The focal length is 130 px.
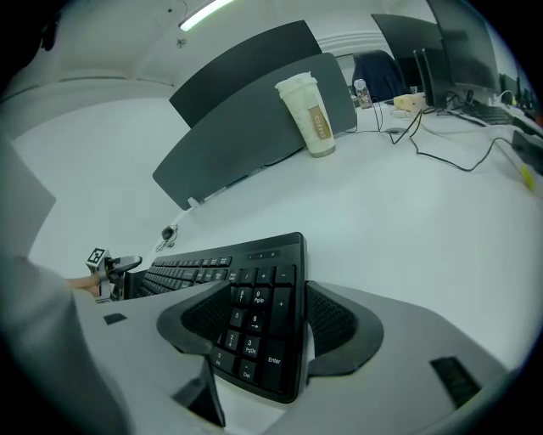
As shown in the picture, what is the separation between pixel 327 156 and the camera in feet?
0.910

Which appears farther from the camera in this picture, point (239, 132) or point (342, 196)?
point (239, 132)

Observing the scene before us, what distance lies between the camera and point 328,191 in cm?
18.9

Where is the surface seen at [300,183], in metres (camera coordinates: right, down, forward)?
(0.063, -0.068, 0.250)

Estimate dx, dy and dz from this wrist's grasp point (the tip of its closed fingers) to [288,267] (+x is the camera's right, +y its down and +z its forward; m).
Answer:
(0.023, -0.012, -0.005)

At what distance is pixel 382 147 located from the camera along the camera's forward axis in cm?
19.9

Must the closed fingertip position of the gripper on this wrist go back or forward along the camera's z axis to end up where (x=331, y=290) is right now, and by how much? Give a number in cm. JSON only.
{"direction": "back", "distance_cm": 3.8}

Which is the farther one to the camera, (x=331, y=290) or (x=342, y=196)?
(x=342, y=196)

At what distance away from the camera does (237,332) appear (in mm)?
81

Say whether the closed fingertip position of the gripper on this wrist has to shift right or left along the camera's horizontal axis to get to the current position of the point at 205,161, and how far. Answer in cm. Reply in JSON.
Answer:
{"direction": "left", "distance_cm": 22.4}

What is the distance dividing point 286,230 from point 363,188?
0.415 ft

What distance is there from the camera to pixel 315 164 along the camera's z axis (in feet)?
0.920

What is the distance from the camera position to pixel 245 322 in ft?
0.283

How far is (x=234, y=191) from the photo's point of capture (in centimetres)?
42.9

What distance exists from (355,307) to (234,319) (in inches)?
3.68

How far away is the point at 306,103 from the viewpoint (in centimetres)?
20.7

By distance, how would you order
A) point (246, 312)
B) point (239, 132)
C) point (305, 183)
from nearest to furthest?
point (246, 312)
point (305, 183)
point (239, 132)

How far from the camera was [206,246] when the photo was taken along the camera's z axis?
0.253 metres

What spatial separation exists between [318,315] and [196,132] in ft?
1.700

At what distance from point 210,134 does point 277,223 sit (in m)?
0.376

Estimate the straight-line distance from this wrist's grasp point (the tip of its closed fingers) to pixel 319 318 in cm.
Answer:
5.7

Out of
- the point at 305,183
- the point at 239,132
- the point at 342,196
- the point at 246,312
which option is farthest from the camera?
the point at 239,132

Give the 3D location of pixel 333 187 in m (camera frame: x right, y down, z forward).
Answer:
(0.103, -0.047, 0.190)

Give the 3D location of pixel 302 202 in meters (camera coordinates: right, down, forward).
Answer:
(0.053, -0.023, 0.203)

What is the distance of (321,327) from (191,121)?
702 millimetres

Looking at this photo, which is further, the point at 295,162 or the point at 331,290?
the point at 295,162

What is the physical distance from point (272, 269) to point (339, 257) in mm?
66
